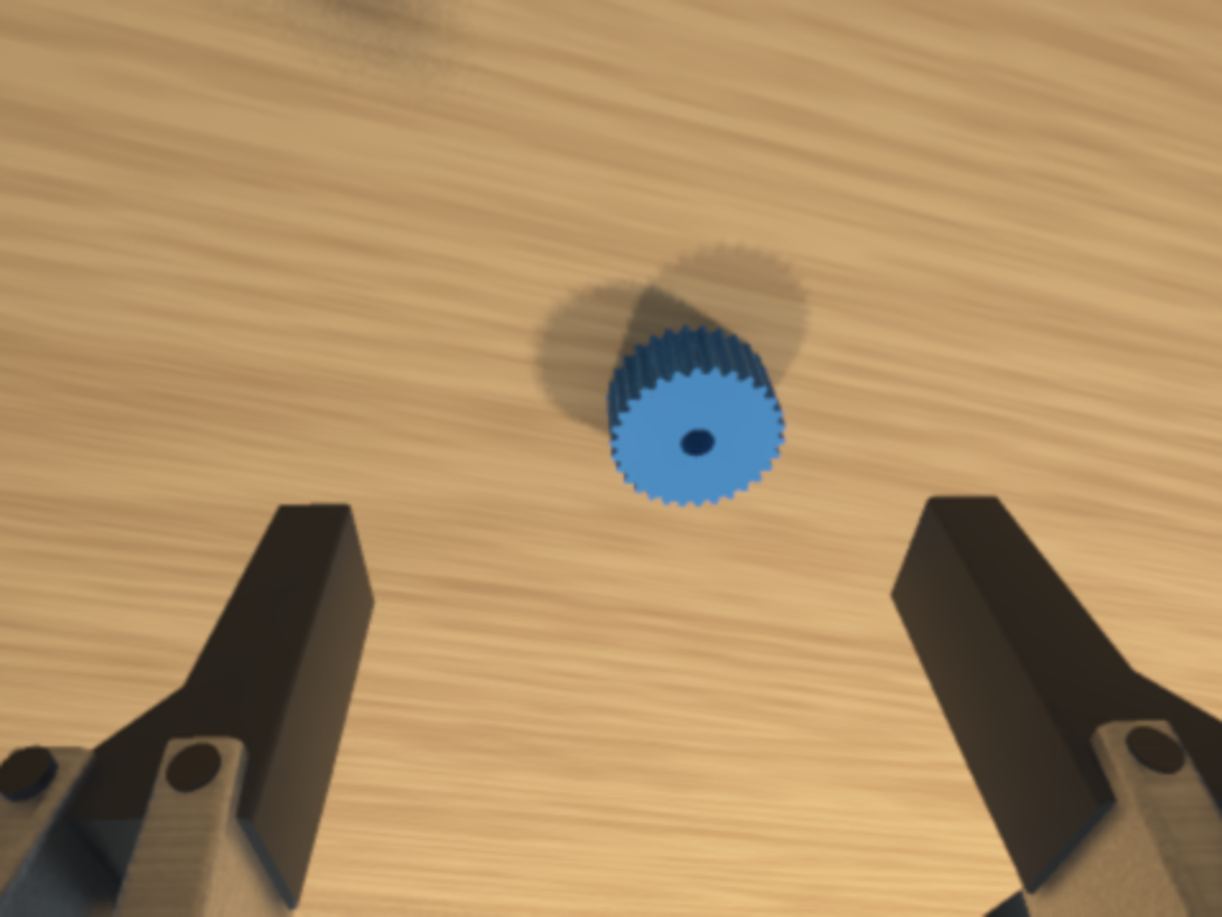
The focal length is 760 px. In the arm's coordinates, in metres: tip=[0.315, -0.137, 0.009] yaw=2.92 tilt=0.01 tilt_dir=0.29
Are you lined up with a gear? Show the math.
Gear: pixel (688, 398)
Spot straight below the gripper: (609, 289)
Error right in the picture ≈ 0.017 m
Error up in the picture ≈ -0.017 m
Picture right, in the arm's axes = (cos(yaw), sin(yaw)) = (cos(2.92), sin(2.92)) = (-0.976, 0.220)
Picture up, in the arm's axes = (-sin(yaw), cos(yaw)) = (-0.220, -0.976)
Move = error right * picture right + error up * picture up = 0.017 * (-0.976, 0.220) + (-0.017) * (-0.220, -0.976) = (-0.013, 0.020) m
Goal = tip + move = (0.315, -0.137) + (-0.013, 0.020) = (0.302, -0.117) m
Length of the move = sqrt((-0.013)^2 + 0.020^2) = 0.024 m
Lined up (within 0.02 m)? 0.024 >= 0.02, so no
